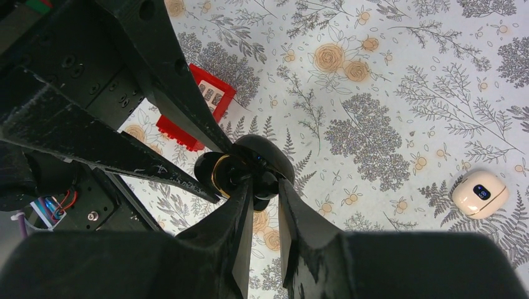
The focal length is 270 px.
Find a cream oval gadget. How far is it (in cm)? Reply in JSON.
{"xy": [480, 195], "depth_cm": 30.5}
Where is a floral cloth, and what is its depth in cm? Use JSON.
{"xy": [379, 83], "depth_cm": 34.8}
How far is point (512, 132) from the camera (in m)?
0.322
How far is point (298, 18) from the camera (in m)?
0.367
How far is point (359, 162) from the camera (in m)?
0.349
